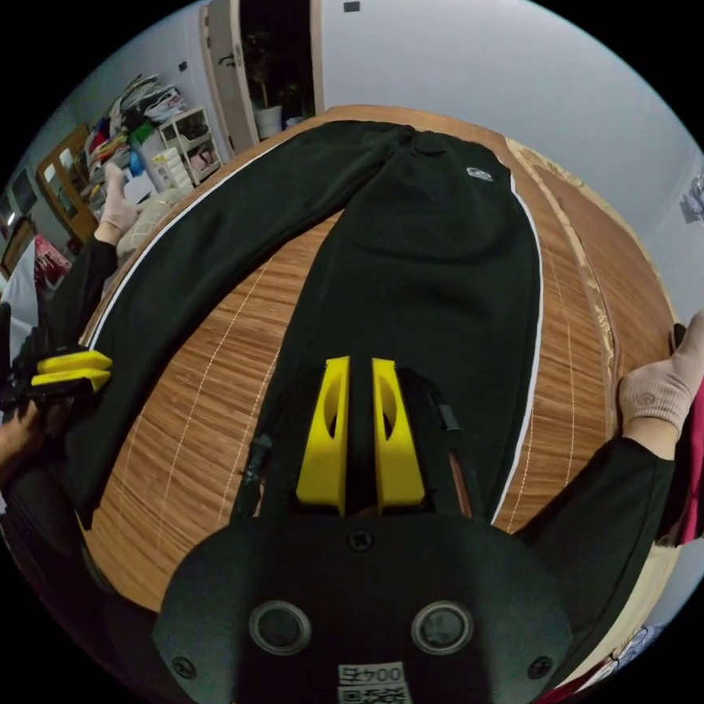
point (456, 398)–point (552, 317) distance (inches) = 7
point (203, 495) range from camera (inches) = 6
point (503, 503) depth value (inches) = 5
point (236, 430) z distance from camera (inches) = 7
